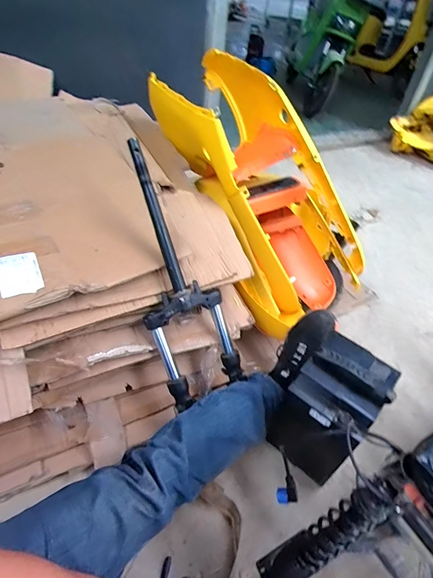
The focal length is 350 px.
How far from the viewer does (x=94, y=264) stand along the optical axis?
697 millimetres

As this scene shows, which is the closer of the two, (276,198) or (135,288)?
(135,288)

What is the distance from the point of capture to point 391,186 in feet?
6.365

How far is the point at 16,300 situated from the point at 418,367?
3.451 feet

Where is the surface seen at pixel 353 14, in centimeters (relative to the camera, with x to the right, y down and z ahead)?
(87.1, -174.4, 221.8)

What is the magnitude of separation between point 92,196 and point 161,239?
18.3 centimetres

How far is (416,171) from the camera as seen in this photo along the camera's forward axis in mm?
2094

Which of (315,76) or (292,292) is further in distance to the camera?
(315,76)

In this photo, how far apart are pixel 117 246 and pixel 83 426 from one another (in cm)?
40.0

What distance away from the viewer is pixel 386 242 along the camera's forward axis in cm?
149.1

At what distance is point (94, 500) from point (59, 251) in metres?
0.429

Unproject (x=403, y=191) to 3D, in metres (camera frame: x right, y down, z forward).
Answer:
(1.023, -0.530, 1.904)

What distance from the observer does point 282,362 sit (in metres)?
0.832

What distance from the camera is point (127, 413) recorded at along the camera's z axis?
2.599 ft

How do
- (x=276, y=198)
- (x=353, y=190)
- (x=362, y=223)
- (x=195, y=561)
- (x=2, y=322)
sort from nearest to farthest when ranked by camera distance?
(x=2, y=322) < (x=195, y=561) < (x=276, y=198) < (x=362, y=223) < (x=353, y=190)

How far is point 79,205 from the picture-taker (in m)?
0.713

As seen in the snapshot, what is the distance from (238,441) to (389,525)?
0.983 ft

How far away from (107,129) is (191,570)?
1.125 m

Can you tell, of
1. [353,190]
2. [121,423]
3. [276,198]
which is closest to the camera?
[121,423]

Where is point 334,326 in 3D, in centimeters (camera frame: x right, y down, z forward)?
(27.1, 8.5, 79.7)

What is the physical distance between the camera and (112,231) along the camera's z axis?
72.7cm

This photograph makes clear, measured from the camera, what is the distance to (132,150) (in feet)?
2.151

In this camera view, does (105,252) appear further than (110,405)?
No
